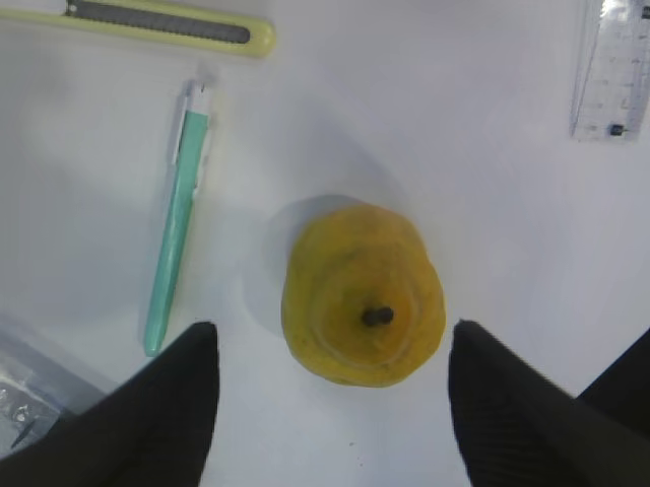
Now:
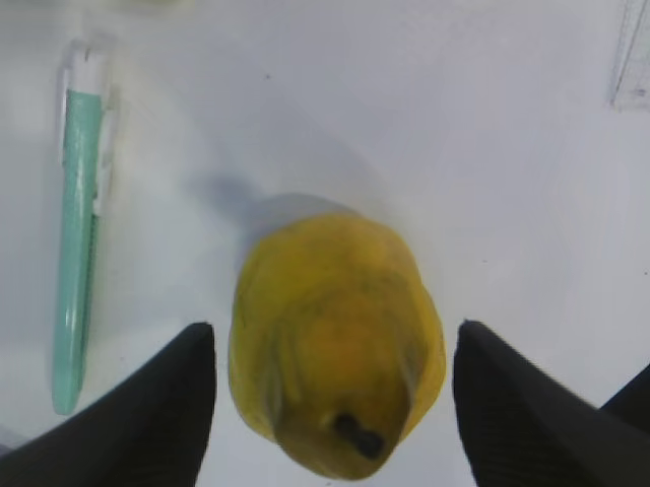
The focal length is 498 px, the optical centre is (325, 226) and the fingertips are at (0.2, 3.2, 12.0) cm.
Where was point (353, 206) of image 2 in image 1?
[378, 204]
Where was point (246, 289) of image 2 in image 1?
[299, 253]
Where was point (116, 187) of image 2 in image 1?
[208, 181]
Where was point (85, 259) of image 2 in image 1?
[182, 232]
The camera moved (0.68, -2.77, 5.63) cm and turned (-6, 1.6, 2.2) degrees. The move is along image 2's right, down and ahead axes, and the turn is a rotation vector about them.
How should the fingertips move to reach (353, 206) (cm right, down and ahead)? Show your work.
Same point in image 1: (378, 204)
Lens distortion: small
Corrected for the turn = (378, 204) rotated by (6, -1.6, -2.2) degrees = (363, 150)
Parallax in y = 150 - 206 = -56 px
Pixels from centre = 150 - 226 = -76 px
Depth = (focal length × move down - pixels from centre × move ahead) / parallax = (498 × (-2.77) - (-76) × 5.63) / (-56) = (-1379.46 - (-427.88)) / (-56) = -951.58 / (-56) = 17.0 cm
Right of the camera = (x - centre x) × depth / focal length = (353 - 325) × 17.0 / 498 = 1.0 cm
Down from the camera = (y - centre y) × depth / focal length = (206 - 226) × 17.0 / 498 = -0.7 cm
From the fingertips = (right, down, depth) - fingertips = (1.0, -0.7, 17.0) - (0.2, 3.2, 12.0) = (0.8, -3.9, 5.0) cm
Between the fingers? no
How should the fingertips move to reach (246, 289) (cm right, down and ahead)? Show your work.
Same point in image 1: (299, 253)
Lens distortion: small
Corrected for the turn = (299, 253) rotated by (6, -1.6, -2.2) degrees = (285, 202)
Parallax in y = 202 - 289 = -87 px
Pixels from centre = 202 - 226 = -24 px
Depth = (focal length × move down - pixels from centre × move ahead) / parallax = (498 × (-2.77) - (-24) × 5.63) / (-87) = (-1379.46 - (-135.12)) / (-87) = -1244.34 / (-87) = 14.3 cm
Right of the camera = (x - centre x) × depth / focal length = (246 - 325) × 14.3 / 498 = -2.3 cm
Down from the camera = (y - centre y) × depth / focal length = (289 - 226) × 14.3 / 498 = 1.8 cm
From the fingertips = (right, down, depth) - fingertips = (-2.3, 1.8, 14.3) - (0.2, 3.2, 12.0) = (-2.5, -1.4, 2.3) cm
Between the fingers? no
